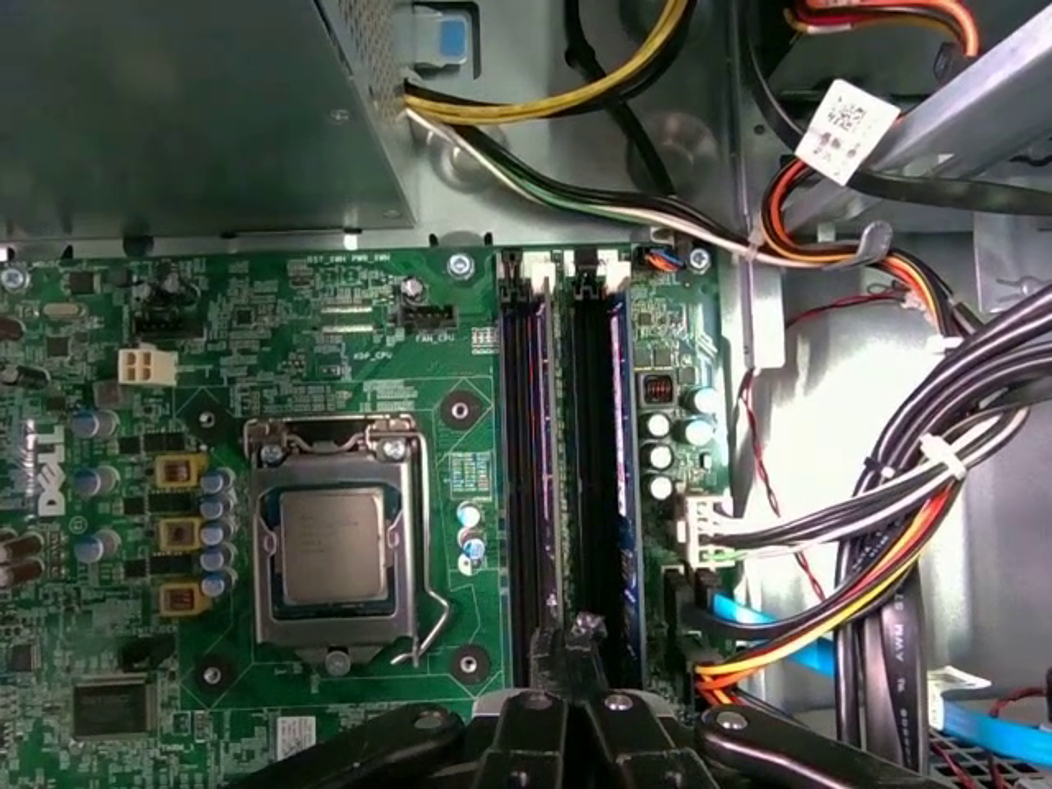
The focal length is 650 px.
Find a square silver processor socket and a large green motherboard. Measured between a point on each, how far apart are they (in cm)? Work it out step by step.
Square silver processor socket: pixel (334, 530), depth ≈ 18.7 cm
Large green motherboard: pixel (260, 551), depth ≈ 18.6 cm
Gap in the image plane ≈ 2.2 cm
Depth gap = 18.7 − 18.6 = 0.1 cm
Distance = √(gap in the image plane² + depth gap²) = √(2.2² + 0.1²) = 2.2 cm
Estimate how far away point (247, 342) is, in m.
0.194
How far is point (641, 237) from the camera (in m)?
0.201
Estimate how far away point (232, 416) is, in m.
0.193
